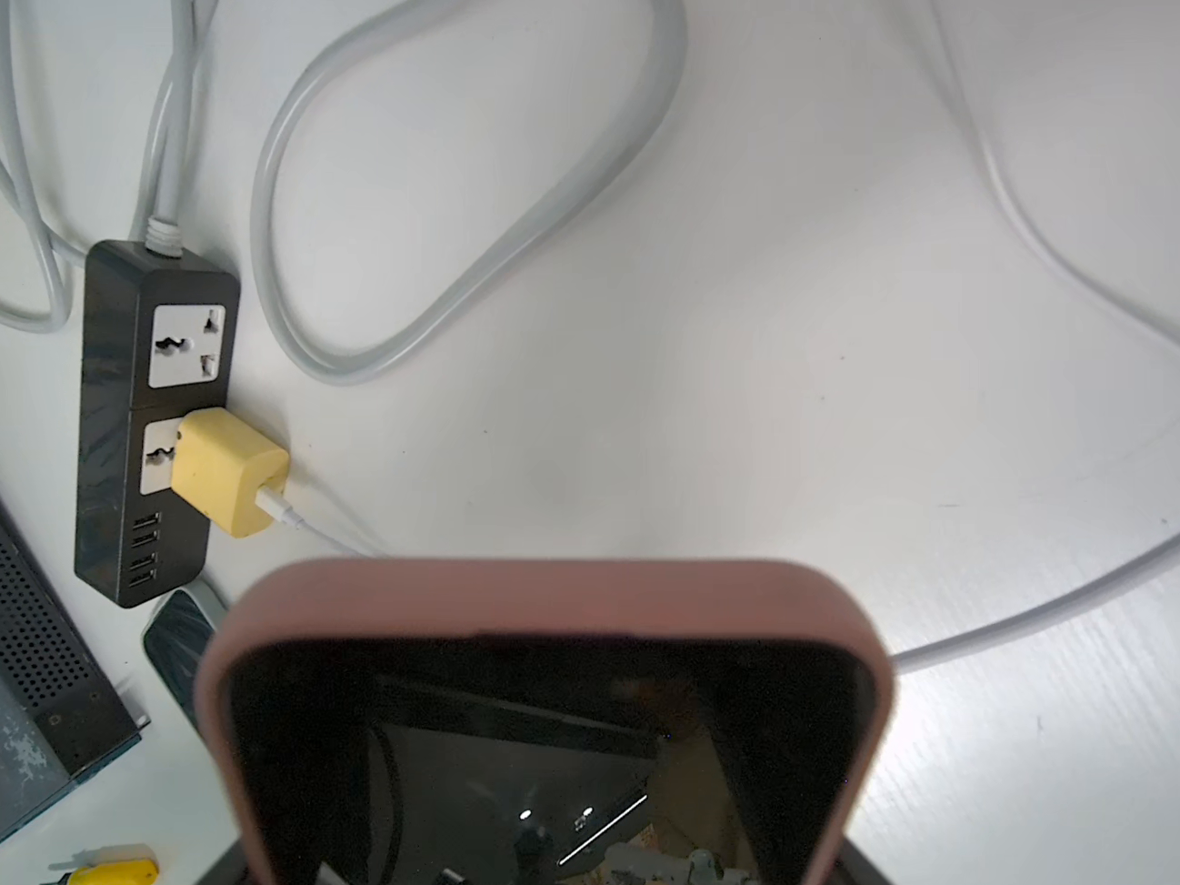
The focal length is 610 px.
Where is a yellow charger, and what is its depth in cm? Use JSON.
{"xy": [227, 473], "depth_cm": 27.2}
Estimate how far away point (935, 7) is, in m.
0.161
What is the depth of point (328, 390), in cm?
27.3
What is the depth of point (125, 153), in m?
0.288
